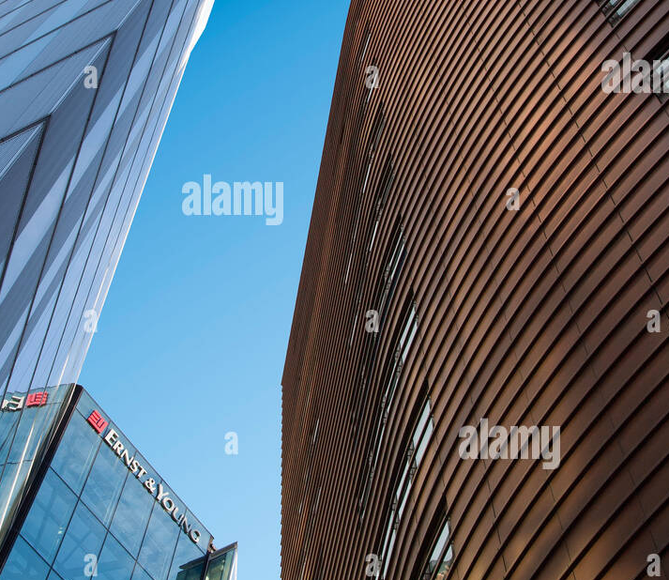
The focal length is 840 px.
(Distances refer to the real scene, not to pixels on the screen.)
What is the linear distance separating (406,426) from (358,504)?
14.0ft

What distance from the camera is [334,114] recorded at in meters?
27.8

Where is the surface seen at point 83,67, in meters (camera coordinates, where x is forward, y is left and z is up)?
(7.63, 2.37, 2.12)

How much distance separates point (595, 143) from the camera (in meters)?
11.9

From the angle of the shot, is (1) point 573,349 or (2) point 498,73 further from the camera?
(2) point 498,73

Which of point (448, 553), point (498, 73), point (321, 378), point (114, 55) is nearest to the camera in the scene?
point (114, 55)

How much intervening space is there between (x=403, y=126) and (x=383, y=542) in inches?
337

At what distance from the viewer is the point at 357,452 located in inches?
758

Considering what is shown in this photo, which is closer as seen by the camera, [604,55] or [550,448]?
[550,448]

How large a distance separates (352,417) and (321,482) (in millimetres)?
4152

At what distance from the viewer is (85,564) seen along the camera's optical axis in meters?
19.5

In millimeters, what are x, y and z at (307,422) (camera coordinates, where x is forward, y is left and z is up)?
(27911, 943, -4346)

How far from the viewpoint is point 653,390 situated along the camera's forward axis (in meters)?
9.47

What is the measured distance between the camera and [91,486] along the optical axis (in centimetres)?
2113

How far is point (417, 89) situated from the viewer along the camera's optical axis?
18.0 meters

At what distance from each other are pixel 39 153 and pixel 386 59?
15394 millimetres

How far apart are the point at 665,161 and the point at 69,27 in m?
7.49

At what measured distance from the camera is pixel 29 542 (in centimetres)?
1769

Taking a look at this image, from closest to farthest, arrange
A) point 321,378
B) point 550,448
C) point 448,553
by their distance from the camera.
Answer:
point 550,448 → point 448,553 → point 321,378

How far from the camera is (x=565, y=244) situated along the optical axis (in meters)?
11.6

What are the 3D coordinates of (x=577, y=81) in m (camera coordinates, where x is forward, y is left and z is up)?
(12.81, -3.58, 3.12)

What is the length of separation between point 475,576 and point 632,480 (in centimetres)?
303

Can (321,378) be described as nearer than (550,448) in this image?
No
